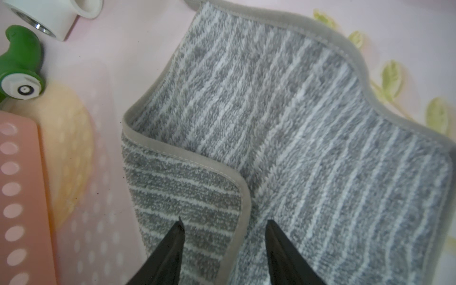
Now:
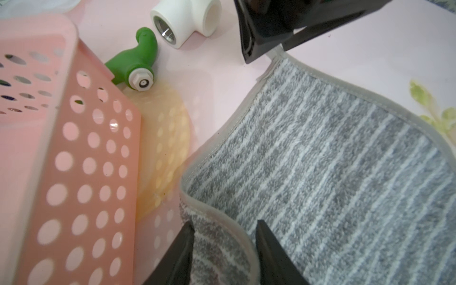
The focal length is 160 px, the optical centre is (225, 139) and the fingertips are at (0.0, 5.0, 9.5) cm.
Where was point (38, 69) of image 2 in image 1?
out of view
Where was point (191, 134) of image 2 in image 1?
[93, 131]
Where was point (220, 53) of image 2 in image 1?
[110, 33]
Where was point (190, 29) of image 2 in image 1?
[69, 15]
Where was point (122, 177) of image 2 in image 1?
[12, 195]
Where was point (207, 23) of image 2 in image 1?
[80, 1]
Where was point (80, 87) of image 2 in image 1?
out of view
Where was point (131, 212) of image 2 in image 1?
[42, 225]
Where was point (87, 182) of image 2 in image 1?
out of view
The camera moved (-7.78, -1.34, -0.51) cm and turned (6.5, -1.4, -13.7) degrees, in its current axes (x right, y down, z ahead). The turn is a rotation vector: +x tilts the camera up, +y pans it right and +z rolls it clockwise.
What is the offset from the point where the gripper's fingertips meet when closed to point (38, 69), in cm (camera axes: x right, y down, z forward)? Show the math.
Same point in image 1: out of view, so can't triangulate
Depth by eye ≈ 10.6 cm
Right of the camera ≈ -12.5 cm
Down from the camera ≈ -4.4 cm
Offset = (right, down, depth) - fingertips = (-12.5, -4.4, 10.6) - (0.0, 5.0, 9.5) = (-12.5, -9.4, 1.1) cm
Is that point where the fingertips would close? no
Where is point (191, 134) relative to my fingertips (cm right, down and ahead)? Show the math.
Same point in image 1: (93, 131)
Lens distortion: small
Without the rotation = (93, 131) rotated by (-6.5, 1.4, 13.7) degrees = (104, 119)
Disparity in x = 104 - 191 = -87 px
Pixels from centre = 104 - 225 = -121 px
Depth = (focal length · move right - pixels from centre · move ahead) / disparity = (160 · (-7.78) - (-121) · (-0.51)) / (-87) = (-1244.8 - 61.71) / (-87) = -1306.51 / (-87) = 15.0 cm
Right of the camera = (x - centre x) · depth / focal length = (191 - 225) · 15.0 / 160 = -3.2 cm
Down from the camera = (y - centre y) · depth / focal length = (134 - 139) · 15.0 / 160 = -0.5 cm
Offset = (right, down, depth) - fingertips = (-3.2, -0.5, 15.0) - (0.0, 5.0, 9.5) = (-3.2, -5.5, 5.5) cm
Is that point where the fingertips would close? no
